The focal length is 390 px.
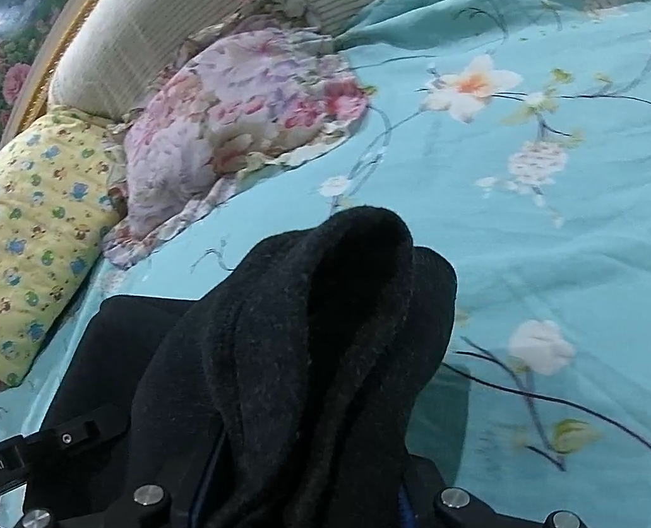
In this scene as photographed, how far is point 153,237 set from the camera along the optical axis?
21.02 inches

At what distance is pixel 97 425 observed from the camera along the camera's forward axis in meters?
0.17

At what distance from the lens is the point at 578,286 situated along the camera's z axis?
157 mm

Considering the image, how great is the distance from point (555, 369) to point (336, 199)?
24.0 centimetres

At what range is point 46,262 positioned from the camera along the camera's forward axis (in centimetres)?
54.0

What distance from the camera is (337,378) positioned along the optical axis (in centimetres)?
8.9

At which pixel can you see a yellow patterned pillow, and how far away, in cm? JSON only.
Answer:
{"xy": [20, 260], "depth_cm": 51.7}

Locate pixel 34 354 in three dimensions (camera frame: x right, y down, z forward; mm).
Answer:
(-501, 136, 520)

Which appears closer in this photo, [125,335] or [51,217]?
[125,335]

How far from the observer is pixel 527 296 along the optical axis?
0.561 ft

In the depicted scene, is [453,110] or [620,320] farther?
[453,110]

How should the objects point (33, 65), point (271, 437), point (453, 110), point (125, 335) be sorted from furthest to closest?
point (33, 65) > point (453, 110) > point (125, 335) > point (271, 437)

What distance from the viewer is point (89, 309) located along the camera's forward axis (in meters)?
0.51

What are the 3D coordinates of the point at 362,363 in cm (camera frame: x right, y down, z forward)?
(0.9, 2.3, 9.0)

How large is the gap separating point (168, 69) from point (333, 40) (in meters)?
0.27

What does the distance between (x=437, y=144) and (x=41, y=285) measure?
621 mm

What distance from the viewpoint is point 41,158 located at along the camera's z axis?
0.59 m

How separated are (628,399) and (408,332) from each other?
0.331 feet
